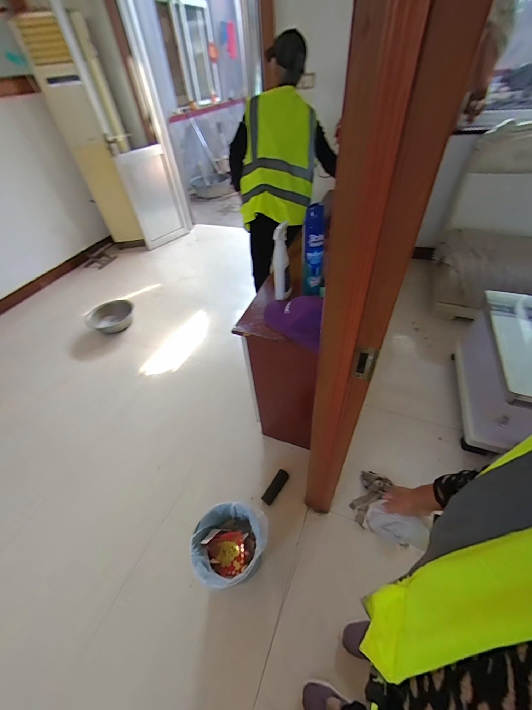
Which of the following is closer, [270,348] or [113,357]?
[270,348]

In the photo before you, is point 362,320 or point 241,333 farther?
point 241,333

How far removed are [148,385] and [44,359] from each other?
2.792 feet

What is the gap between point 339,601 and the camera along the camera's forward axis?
39.70 inches

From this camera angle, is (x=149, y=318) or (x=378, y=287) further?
(x=149, y=318)

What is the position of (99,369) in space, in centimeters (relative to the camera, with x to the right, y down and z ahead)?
(-124.9, 11.0, 206.1)

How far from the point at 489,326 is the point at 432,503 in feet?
3.98

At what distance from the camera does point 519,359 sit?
1286 millimetres

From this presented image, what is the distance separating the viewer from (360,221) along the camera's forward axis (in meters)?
0.35

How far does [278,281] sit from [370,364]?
1.983ft

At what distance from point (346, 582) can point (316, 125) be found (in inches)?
87.89

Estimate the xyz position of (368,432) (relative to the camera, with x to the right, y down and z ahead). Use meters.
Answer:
(0.538, 0.407, 1.451)

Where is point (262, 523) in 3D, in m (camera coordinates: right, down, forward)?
(-0.013, 0.603, 0.984)

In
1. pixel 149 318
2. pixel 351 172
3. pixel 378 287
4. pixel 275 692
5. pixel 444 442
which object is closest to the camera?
pixel 351 172

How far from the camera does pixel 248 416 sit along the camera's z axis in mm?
2056

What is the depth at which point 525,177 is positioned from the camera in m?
1.78

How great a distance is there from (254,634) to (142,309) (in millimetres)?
2166

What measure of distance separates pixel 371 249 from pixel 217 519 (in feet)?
3.49

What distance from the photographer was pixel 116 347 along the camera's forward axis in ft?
7.09

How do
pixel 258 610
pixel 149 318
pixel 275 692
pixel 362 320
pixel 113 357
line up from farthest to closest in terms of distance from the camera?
1. pixel 149 318
2. pixel 113 357
3. pixel 258 610
4. pixel 275 692
5. pixel 362 320

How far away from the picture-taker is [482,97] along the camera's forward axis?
1754 mm

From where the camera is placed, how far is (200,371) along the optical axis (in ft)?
6.49

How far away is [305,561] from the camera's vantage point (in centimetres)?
111.3
